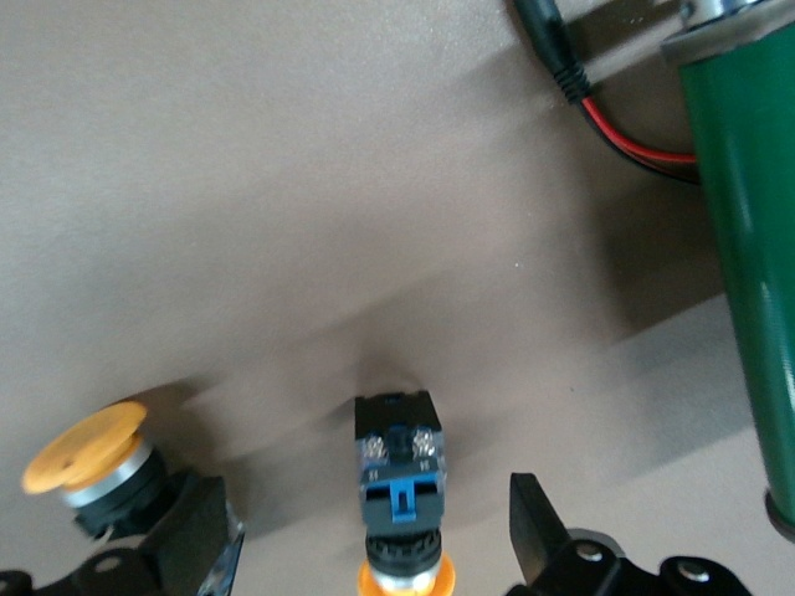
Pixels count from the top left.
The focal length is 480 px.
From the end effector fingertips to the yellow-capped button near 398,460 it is 0.5 inches.
